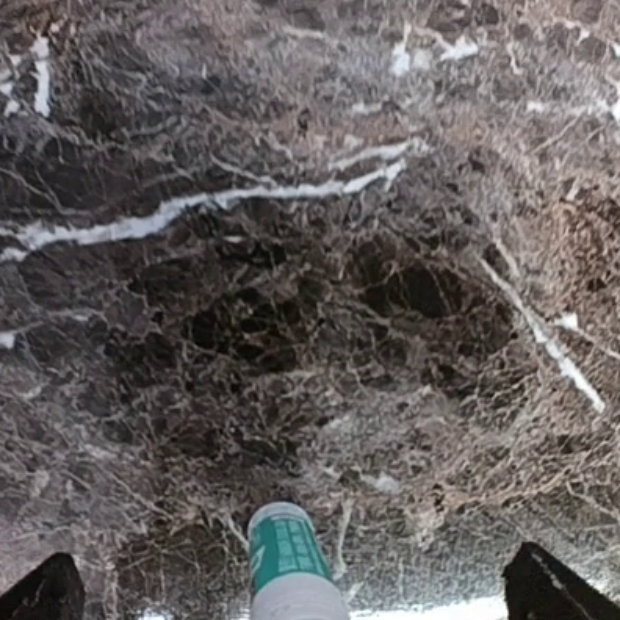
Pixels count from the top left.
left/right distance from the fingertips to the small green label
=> 2 mm to the left
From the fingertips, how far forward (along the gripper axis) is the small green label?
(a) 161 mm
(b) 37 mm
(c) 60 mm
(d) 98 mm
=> b
